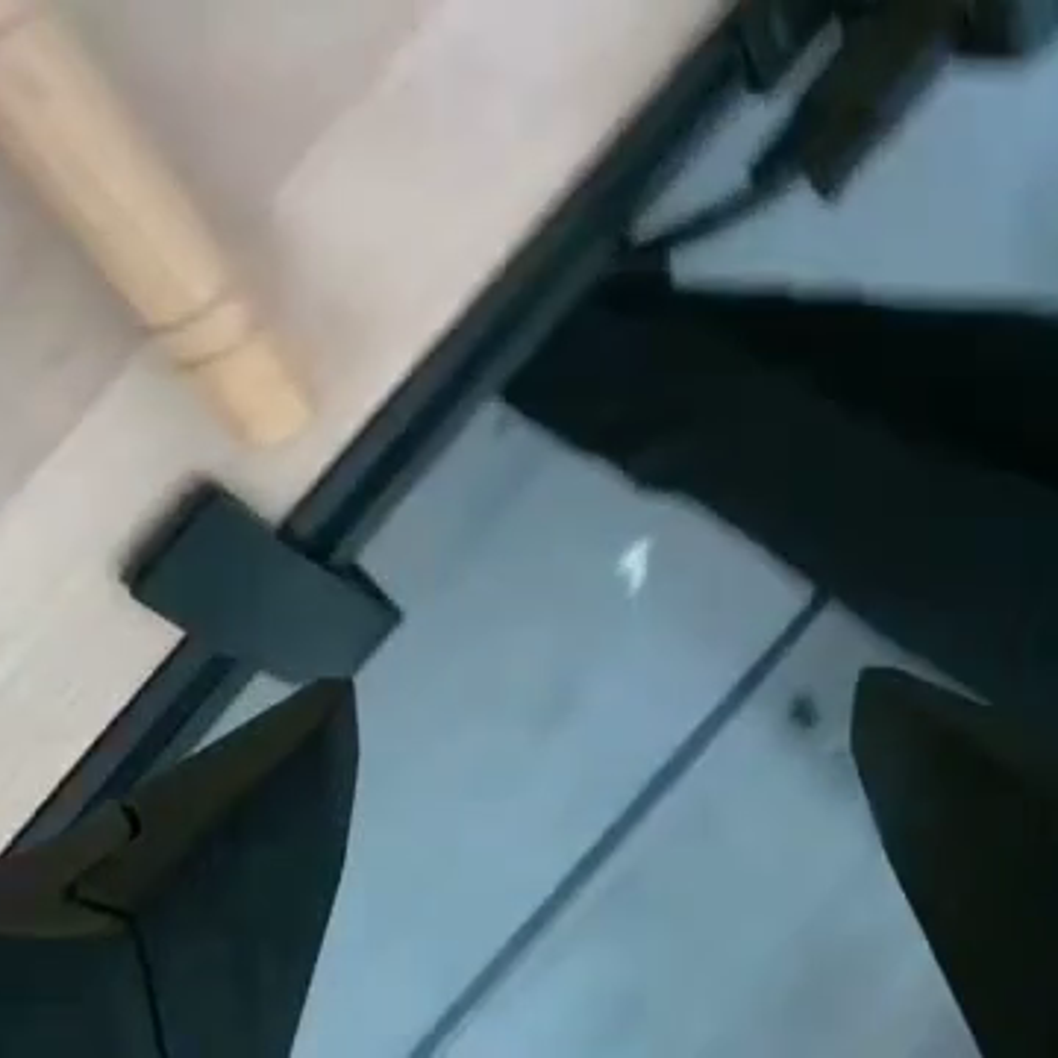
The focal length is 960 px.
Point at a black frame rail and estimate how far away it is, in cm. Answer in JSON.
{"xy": [418, 442], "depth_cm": 19.3}
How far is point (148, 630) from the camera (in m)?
0.18
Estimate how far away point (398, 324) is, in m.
0.18
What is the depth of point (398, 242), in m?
0.17
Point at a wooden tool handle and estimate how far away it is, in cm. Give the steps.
Position in the image: (110, 218)
Edges: (77, 237), (167, 166)
Size in the image = sqrt((167 - 77)^2 + (237 - 166)^2) = 115 px
True size ≈ 1.7 cm
Depth = focal length * true size / size in the image = 960 * 1.7 / 115 = 14.2 cm
